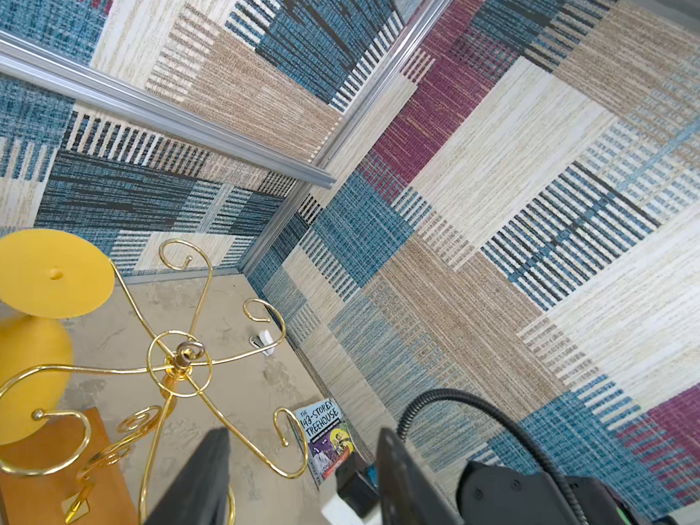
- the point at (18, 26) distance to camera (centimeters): 30.4
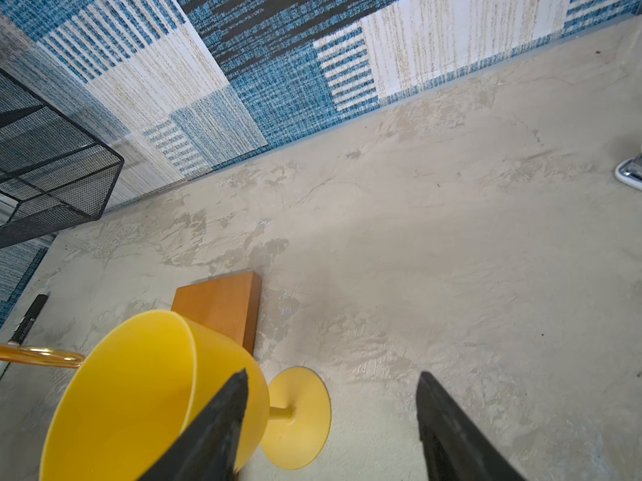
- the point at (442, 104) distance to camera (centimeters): 36.7
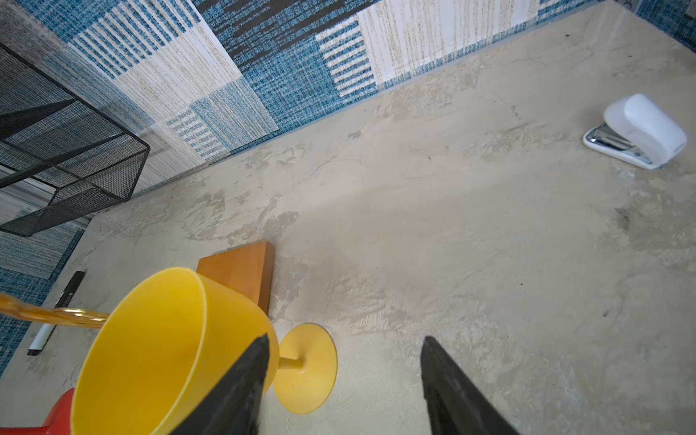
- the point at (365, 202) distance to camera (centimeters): 32.3
